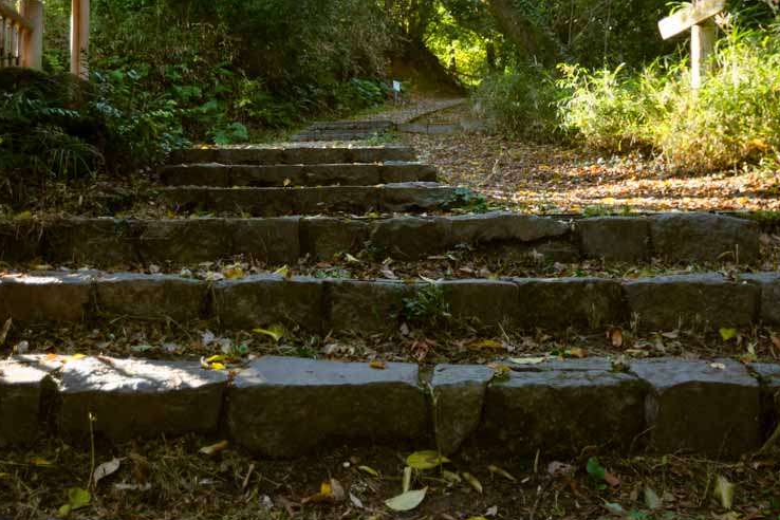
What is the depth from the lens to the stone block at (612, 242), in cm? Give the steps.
Edge pixels: (575, 239), (651, 240)
Physical size across the line of sight ≈ 34.8 cm
Apparent size = √((651 - 575)² + (240 - 239)²) = 76 px
Focal length ≈ 740 px
Distance = focal length · physical size / apparent size = 740 · 34.8 / 76 = 338.8 cm
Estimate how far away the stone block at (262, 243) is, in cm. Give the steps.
Edge pixels: (232, 239), (299, 239)
Physical size across the line of sight ≈ 30.8 cm
Apparent size = 299 - 232 = 67 px
Distance = focal length · physical size / apparent size = 740 · 30.8 / 67 = 340.2 cm
